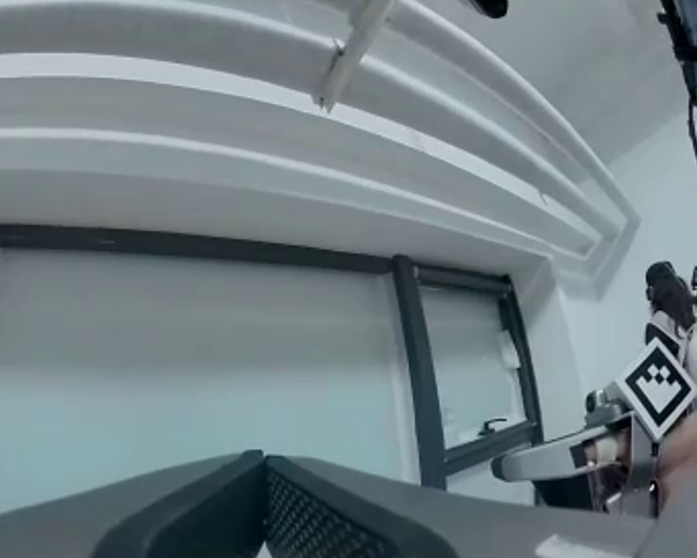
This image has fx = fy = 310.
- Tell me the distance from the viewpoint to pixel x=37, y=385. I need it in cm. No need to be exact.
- 58 cm.
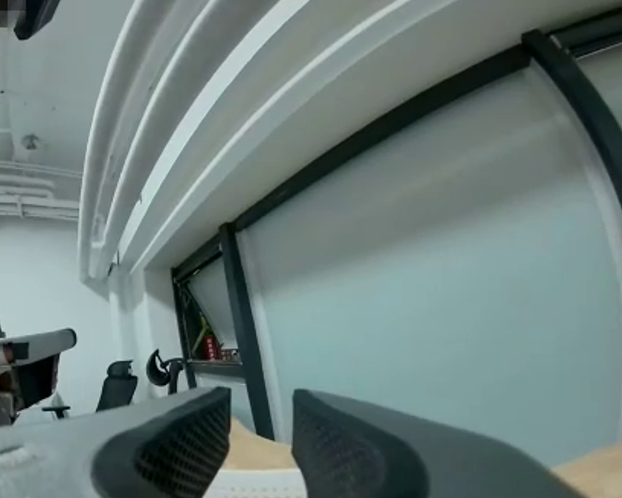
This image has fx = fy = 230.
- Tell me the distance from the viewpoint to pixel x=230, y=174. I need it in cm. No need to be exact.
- 94 cm.
